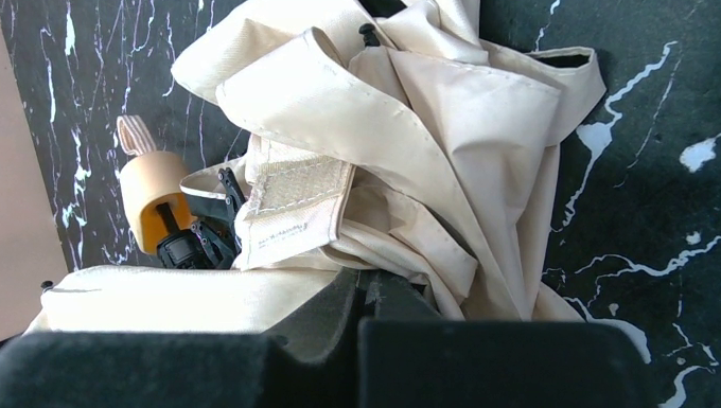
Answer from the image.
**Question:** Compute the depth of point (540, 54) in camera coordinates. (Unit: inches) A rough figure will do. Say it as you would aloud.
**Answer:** four inches

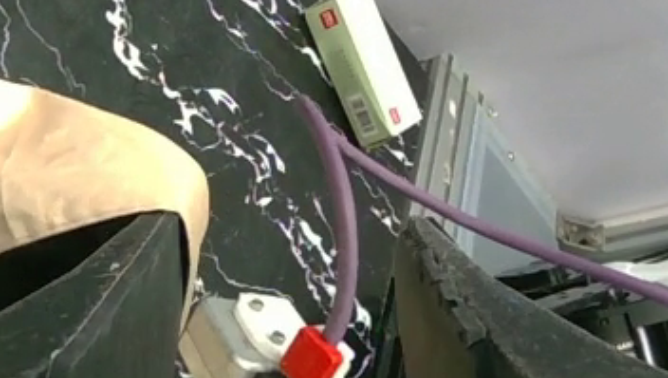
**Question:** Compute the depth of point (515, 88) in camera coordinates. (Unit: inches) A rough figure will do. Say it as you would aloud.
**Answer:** thirty-one inches

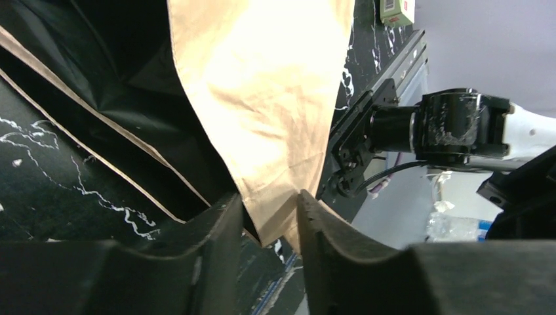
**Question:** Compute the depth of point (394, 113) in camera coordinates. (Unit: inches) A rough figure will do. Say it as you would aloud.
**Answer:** fourteen inches

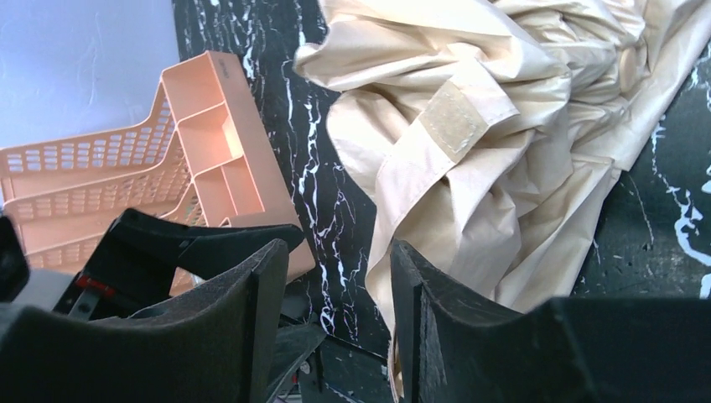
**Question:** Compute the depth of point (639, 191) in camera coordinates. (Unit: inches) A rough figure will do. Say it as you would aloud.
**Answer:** eight inches

